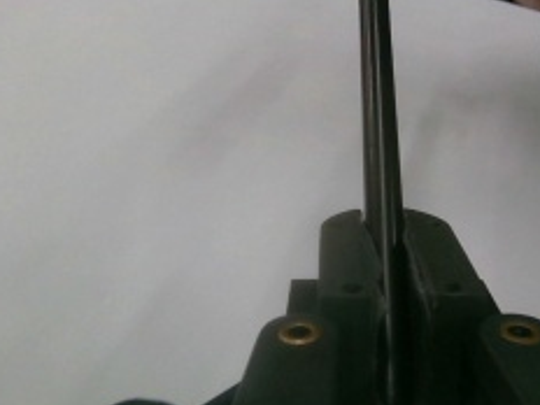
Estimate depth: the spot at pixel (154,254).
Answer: About 0.233m.
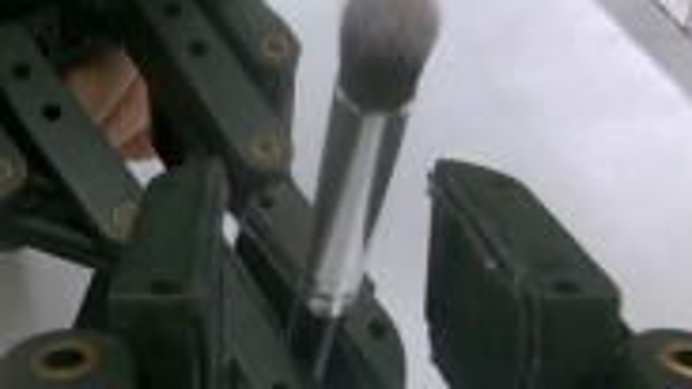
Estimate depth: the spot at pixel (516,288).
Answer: About 0.078m.
